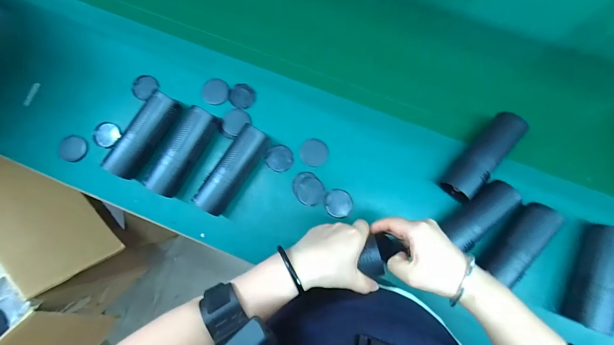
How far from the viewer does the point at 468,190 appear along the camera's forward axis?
1.475 feet

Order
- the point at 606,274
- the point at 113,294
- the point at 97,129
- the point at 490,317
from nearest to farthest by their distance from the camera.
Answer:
1. the point at 490,317
2. the point at 606,274
3. the point at 97,129
4. the point at 113,294

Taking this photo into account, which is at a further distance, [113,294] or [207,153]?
[113,294]

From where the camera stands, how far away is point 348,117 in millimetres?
554

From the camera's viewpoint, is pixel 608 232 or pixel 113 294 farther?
pixel 113 294

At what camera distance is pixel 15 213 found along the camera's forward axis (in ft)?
1.785

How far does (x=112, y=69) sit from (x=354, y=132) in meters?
0.505

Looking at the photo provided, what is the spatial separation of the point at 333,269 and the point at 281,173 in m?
0.245

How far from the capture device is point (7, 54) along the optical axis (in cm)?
57.8

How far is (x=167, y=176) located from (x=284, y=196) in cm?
20.4

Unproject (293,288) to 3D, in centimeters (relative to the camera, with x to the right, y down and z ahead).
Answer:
(-1.4, 12.2, 29.5)

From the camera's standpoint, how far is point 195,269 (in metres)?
1.315

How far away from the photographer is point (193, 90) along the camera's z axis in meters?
0.544

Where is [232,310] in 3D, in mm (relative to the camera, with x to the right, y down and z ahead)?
(-71, 131, 268)

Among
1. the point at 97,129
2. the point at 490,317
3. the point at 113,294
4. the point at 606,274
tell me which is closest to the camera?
the point at 490,317

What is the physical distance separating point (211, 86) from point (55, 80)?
0.327m

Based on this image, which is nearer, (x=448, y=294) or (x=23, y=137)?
(x=448, y=294)

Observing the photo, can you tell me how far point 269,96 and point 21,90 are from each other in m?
0.499

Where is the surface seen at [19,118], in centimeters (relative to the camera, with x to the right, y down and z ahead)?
(-56.8, -10.7, 55.6)

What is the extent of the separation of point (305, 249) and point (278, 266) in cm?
3.6

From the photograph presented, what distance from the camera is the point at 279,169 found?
522mm

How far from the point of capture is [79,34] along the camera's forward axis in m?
0.581

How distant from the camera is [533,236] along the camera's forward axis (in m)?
0.448
